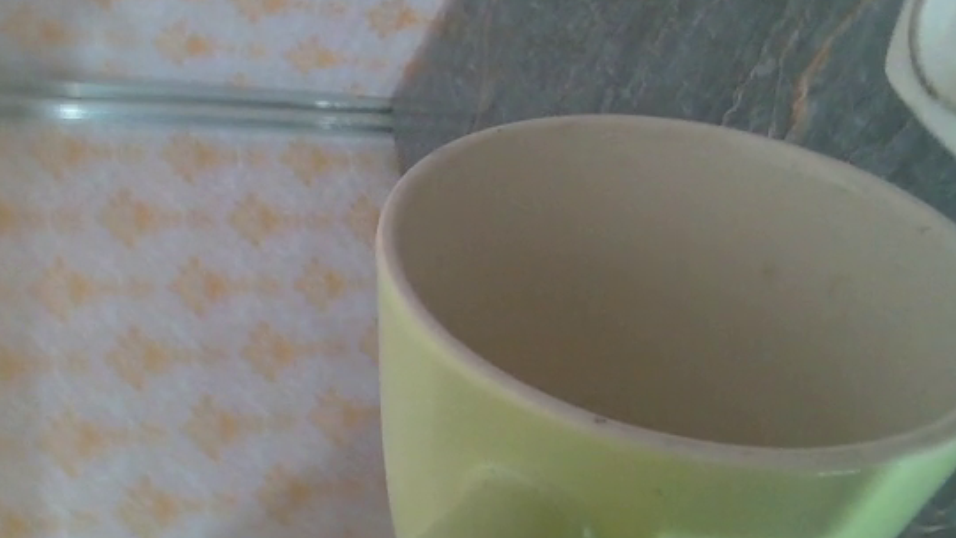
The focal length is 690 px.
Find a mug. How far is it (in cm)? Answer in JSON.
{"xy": [693, 330], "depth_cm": 12.6}
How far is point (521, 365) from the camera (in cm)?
13.3
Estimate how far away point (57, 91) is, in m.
0.664
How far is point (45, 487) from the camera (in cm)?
60.8
